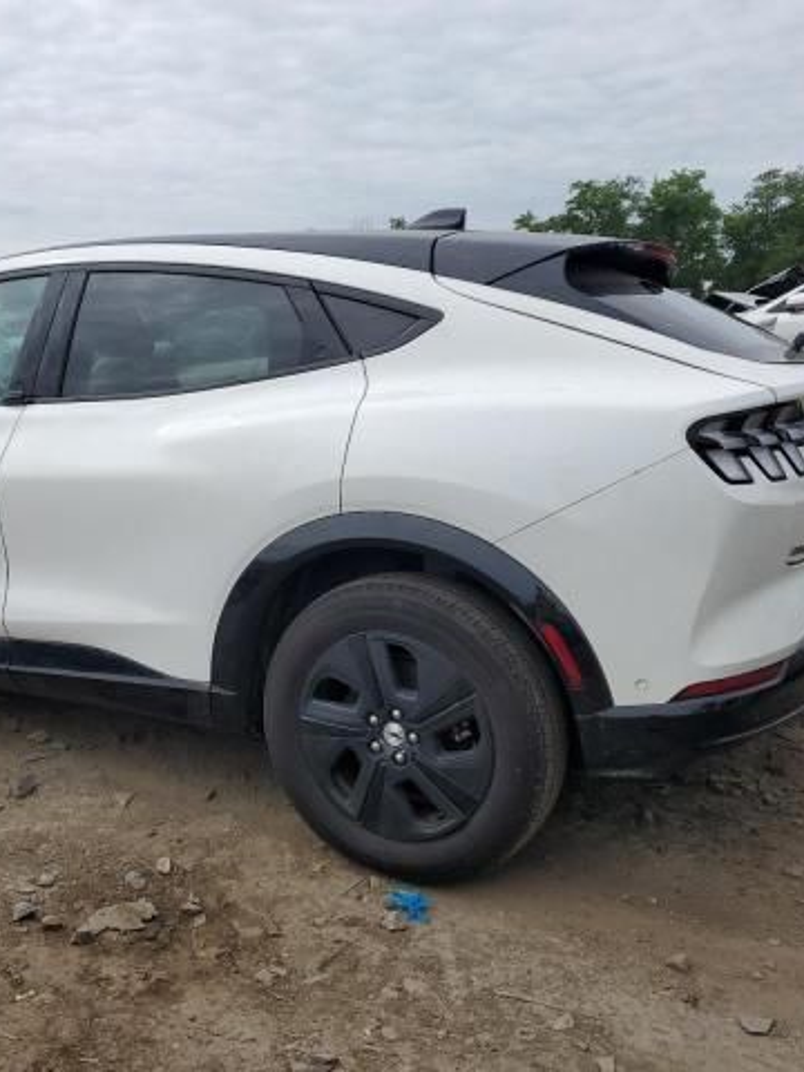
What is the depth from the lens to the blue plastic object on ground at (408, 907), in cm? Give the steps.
Edge pixels: (387, 906), (431, 906)
Actual size across the view ≈ 11.1 cm
Apparent size = 431 - 387 = 44 px
Focal length ≈ 1110 px
Depth = focal length * actual size / apparent size = 1110 * 11.1 / 44 = 280.0 cm
